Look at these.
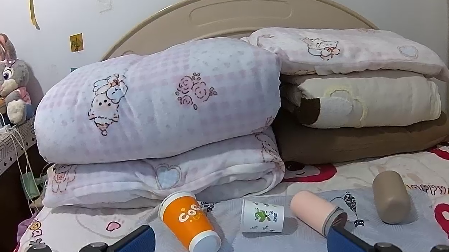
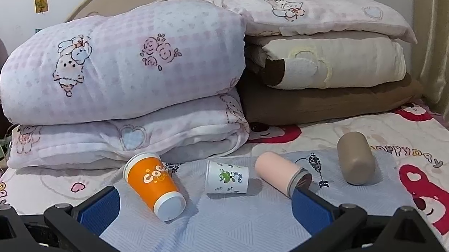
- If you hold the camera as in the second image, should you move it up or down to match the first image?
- Up.
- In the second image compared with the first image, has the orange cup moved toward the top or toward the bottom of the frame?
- Toward the top.
